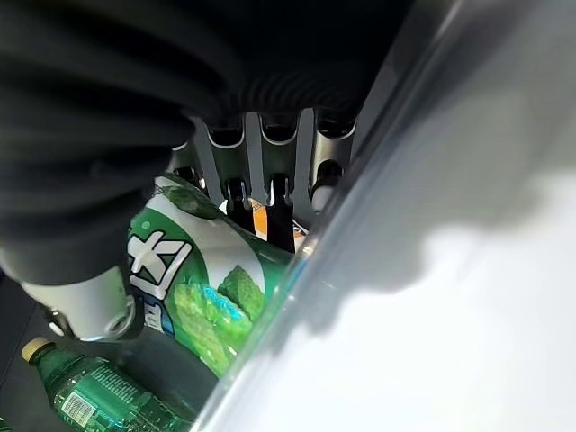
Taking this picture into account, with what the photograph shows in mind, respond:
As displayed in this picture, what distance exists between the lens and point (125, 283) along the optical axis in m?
0.088

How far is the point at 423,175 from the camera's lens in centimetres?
11.7

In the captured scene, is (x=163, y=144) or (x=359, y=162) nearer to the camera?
(x=163, y=144)

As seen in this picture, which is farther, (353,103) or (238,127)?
(238,127)

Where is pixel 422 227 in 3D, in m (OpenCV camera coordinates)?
(0.059, -0.001, 0.114)

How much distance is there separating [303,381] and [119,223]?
0.316 feet

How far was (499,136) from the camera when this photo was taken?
109 mm

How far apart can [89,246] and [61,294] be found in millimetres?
21

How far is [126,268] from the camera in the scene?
8.7 centimetres

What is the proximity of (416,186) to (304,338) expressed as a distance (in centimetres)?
8.0

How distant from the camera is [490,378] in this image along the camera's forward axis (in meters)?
0.094

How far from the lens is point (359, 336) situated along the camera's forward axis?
4.59 inches

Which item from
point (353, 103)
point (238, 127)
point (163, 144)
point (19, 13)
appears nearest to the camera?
point (19, 13)

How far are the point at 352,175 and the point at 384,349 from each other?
0.072 metres

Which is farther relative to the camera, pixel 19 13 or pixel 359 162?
pixel 359 162

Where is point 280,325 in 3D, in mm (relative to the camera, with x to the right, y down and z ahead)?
(3, 43, 126)

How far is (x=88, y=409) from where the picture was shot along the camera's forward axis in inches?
10.28

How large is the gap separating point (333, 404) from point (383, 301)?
4.6cm

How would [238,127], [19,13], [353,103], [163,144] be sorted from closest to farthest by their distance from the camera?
1. [19,13]
2. [163,144]
3. [353,103]
4. [238,127]

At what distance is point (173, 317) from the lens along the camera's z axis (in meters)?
0.100

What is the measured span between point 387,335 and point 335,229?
47mm

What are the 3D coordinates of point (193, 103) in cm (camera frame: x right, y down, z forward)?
(-1.7, -2.7, 6.0)

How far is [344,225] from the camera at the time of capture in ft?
0.402
